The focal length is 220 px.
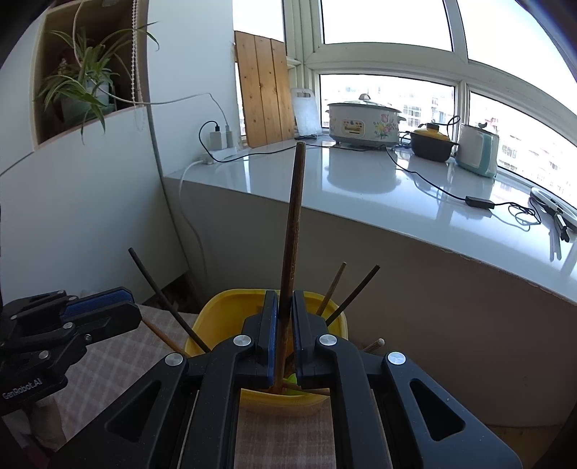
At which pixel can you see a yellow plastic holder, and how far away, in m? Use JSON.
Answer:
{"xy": [213, 318], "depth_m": 0.213}

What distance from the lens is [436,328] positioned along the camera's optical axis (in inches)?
8.99

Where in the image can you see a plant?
(83, 76)

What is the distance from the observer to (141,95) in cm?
35.4

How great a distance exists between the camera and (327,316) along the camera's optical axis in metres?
0.202

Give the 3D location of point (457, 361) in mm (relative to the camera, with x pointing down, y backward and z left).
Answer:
(184, -219, -261)

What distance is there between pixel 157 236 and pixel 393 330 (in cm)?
58.3

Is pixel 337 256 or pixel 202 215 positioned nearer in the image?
pixel 337 256

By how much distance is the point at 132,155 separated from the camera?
404mm

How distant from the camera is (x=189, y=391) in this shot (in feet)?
0.200

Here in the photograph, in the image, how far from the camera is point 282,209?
0.305 meters

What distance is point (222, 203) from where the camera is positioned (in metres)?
0.382

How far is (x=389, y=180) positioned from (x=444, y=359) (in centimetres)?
32.4

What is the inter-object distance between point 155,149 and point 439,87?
3.282 feet

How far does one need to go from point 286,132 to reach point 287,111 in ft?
0.290

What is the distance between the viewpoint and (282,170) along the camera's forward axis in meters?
0.433

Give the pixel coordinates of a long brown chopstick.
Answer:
[294,224]

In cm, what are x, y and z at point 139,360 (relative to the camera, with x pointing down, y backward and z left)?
(19.9, -26.4, 23.9)

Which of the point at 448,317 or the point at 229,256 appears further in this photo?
the point at 229,256

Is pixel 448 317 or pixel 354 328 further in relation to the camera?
pixel 354 328
